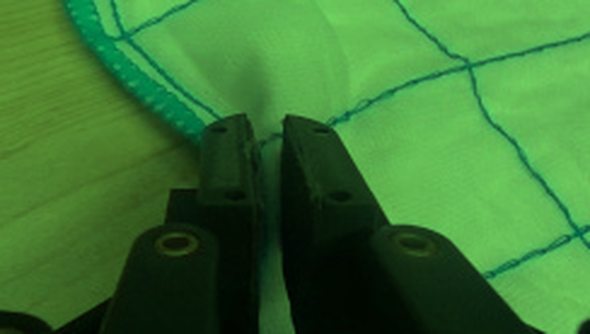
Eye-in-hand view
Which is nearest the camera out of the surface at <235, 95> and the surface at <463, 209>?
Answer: The surface at <235, 95>.
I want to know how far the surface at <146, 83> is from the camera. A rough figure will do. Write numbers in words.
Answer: Twelve centimetres.
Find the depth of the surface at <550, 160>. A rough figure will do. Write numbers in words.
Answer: Fourteen centimetres.
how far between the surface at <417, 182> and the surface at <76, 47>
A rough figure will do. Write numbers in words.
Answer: Eight centimetres.
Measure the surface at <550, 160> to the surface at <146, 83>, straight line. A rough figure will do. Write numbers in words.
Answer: Ten centimetres.
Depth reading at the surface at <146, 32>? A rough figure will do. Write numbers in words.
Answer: Twelve centimetres.
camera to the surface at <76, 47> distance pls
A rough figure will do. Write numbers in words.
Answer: Twelve centimetres.
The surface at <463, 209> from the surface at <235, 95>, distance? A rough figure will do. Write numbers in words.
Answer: Six centimetres.
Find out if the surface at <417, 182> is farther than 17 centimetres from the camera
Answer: Nope.
